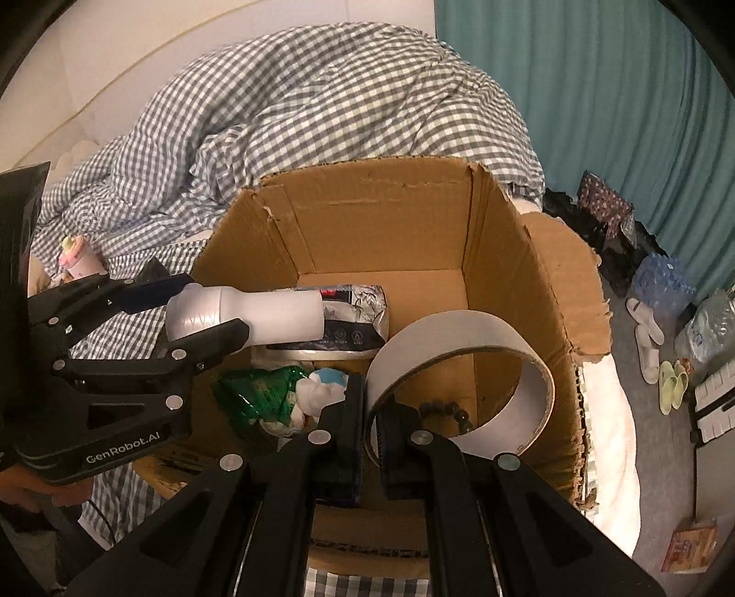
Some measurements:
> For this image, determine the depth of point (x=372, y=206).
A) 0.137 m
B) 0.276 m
B
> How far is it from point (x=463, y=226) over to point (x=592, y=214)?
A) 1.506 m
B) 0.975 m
A
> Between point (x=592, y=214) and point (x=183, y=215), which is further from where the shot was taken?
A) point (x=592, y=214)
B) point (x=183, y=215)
A
